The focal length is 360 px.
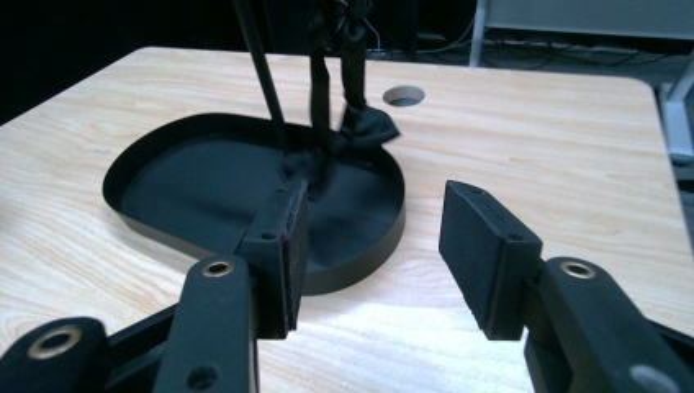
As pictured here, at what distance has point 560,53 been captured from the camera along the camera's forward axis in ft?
5.545

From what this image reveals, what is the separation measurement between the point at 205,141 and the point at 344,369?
30.0 cm

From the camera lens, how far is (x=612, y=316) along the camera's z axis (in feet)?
0.184

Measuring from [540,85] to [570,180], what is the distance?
6.23 inches

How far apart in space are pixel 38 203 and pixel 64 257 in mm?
107

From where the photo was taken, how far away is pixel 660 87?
136.9 centimetres

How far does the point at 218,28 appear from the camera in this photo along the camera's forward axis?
4.983ft

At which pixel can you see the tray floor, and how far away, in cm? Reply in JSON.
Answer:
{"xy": [205, 192], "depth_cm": 34.4}

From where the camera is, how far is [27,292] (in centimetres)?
28.8

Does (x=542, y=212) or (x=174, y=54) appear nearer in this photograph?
(x=542, y=212)

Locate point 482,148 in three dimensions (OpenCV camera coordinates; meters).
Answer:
(0.130, -0.047, 0.338)

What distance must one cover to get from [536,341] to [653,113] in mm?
391

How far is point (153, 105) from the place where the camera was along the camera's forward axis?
495mm

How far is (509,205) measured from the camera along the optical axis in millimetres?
285

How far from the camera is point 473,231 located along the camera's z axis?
0.283 feet

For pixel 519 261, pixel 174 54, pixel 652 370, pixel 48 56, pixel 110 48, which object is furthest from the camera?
pixel 110 48

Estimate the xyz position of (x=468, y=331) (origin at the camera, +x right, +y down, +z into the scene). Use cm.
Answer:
(7.7, 8.3, 22.0)

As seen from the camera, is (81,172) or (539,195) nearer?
(539,195)
